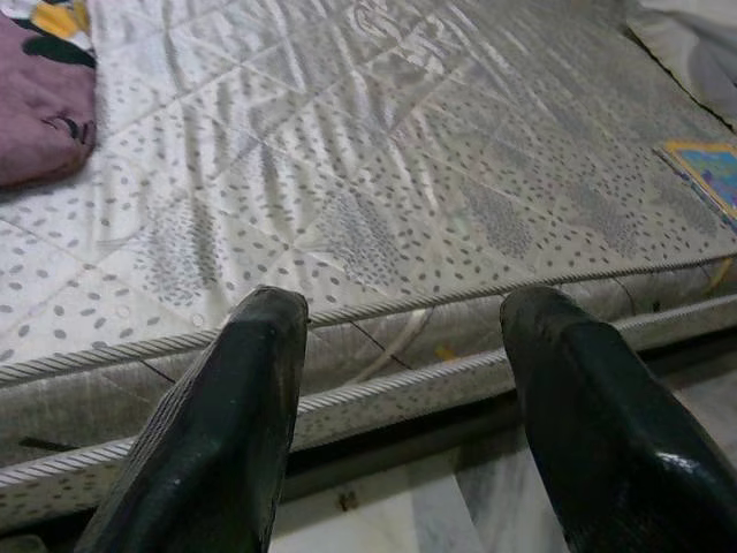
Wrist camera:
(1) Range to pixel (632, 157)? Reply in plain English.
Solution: About 25.0 inches from the camera.
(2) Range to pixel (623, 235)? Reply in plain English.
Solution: About 20.2 inches from the camera.
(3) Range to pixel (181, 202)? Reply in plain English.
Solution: About 14.9 inches from the camera.
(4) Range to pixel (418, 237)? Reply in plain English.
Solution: About 16.7 inches from the camera.
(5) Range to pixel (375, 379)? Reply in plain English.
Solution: About 15.2 inches from the camera.
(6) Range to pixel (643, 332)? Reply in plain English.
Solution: About 21.9 inches from the camera.
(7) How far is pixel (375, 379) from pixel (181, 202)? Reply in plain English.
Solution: Around 8.5 inches.
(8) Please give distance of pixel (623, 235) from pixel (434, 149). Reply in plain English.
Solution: About 9.0 inches apart.
